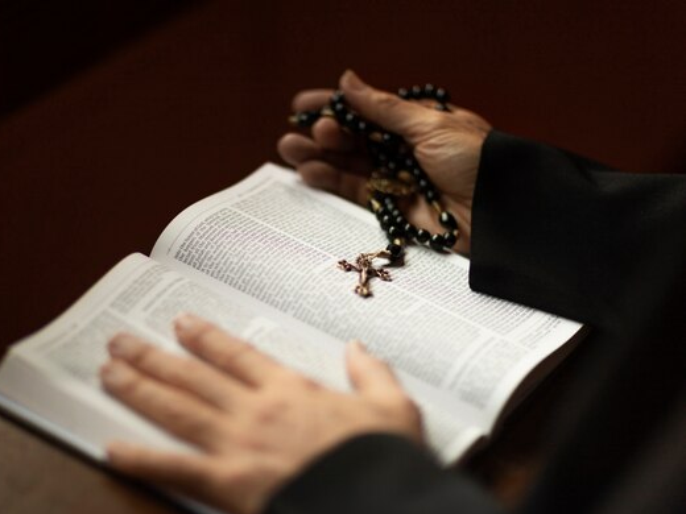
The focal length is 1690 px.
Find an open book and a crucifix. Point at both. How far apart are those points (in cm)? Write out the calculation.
Open book: pixel (288, 318), depth ~ 85.6 cm
Crucifix: pixel (366, 270), depth ~ 89.2 cm
Gap across the image ~ 4.8 cm
Depth gap = 89.2 - 85.6 = 3.6 cm
Total distance = sqrt(gap across the image**2 + depth gap**2) = sqrt(4.8**2 + 3.6**2) = 6.0 cm
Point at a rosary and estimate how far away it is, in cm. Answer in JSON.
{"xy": [388, 185], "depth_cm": 97.1}
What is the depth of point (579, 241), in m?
0.91
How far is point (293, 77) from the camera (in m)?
1.15
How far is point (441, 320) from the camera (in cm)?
86.0
